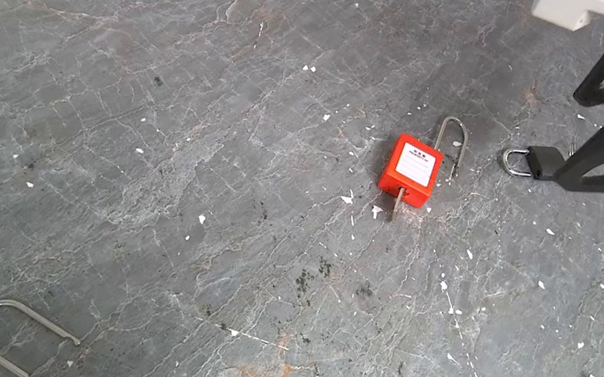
From this vantage point, how far off is pixel <144, 375>? No need to be exact. Don't use digits.
Answer:
Two hundred thirty-six millimetres.
How much deeper does pixel <327, 181> sit in the image than pixel <7, 242>? No need to be exact. Don't use digits.
Answer:
Seventy millimetres.
Need to know how much deeper pixel <517, 188> is than pixel <21, 284>. No need to be exact. Don't use digits.
Answer:
One hundred sixteen millimetres.
By what amount is pixel <89, 255> deeper than pixel <563, 4>? No need to be exact. Don't use digits.
Answer:
Forty-six millimetres.
Straight-line distance, pixel <144, 375> to pixel <21, 284>? No need to be exact. Don't use digits.
Answer:
Ninety-one millimetres.
